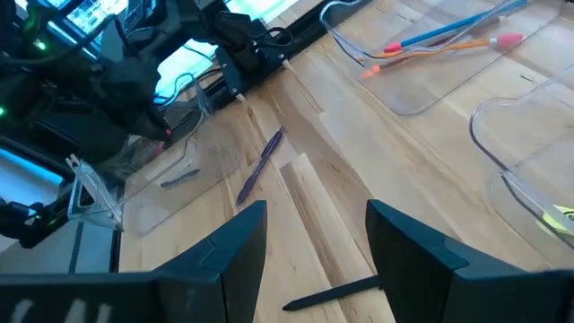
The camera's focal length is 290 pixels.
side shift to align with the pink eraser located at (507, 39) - 9.9 inches right
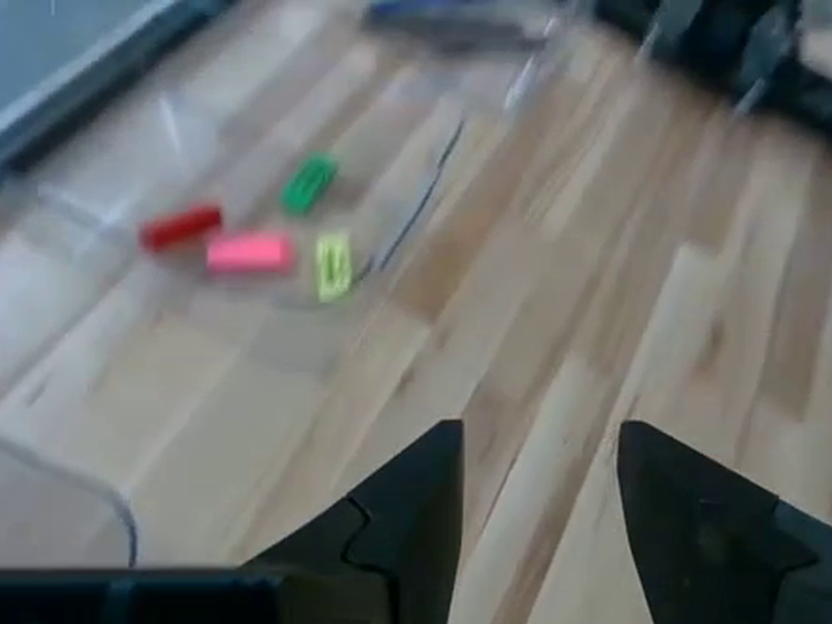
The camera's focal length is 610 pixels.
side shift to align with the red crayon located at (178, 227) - 8.3 inches left
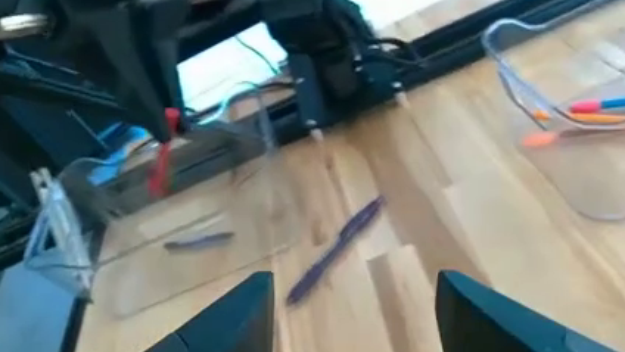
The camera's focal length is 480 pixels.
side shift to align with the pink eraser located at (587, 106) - 9.5 inches right
